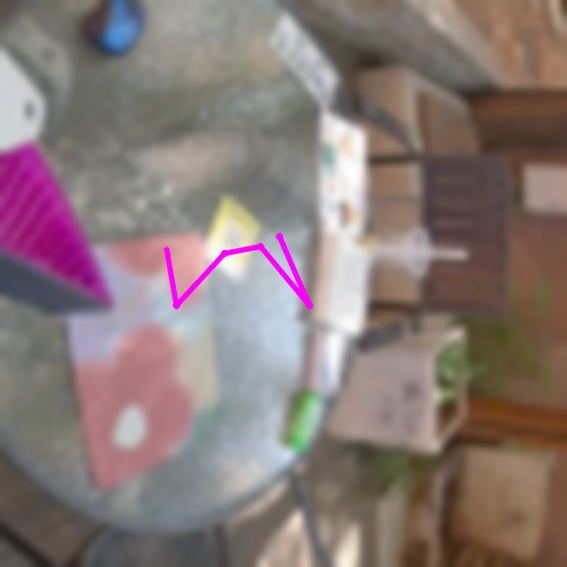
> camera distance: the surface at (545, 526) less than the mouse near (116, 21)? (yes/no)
No
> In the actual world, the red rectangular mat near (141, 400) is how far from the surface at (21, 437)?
0.15 m
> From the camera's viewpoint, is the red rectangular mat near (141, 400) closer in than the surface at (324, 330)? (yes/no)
Yes
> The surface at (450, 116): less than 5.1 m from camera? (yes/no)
Yes
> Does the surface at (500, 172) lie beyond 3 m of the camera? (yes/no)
No
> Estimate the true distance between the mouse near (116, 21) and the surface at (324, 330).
0.58 m
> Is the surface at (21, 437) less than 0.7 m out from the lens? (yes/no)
Yes
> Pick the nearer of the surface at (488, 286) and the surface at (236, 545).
The surface at (488, 286)
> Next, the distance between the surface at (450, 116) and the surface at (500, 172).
1.50 m
